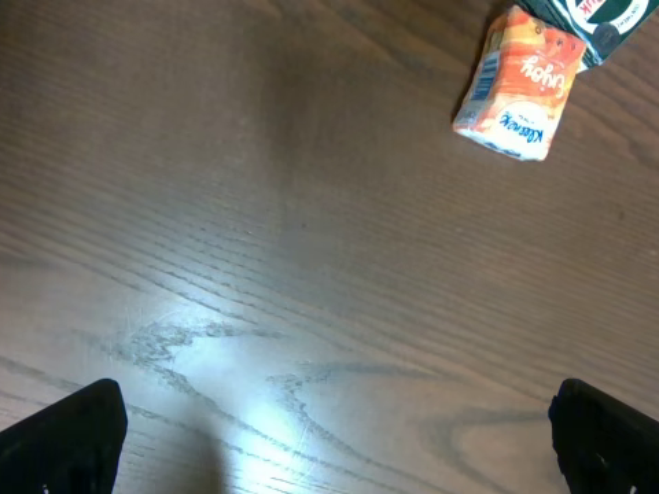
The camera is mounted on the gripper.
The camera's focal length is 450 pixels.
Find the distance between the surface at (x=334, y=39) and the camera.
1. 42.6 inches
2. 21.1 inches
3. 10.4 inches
3. 10.4 inches
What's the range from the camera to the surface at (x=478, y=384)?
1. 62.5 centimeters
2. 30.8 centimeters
2. 30.8 centimeters
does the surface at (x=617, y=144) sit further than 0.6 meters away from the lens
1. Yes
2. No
2. No
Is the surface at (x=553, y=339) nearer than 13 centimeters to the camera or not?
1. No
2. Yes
1. No
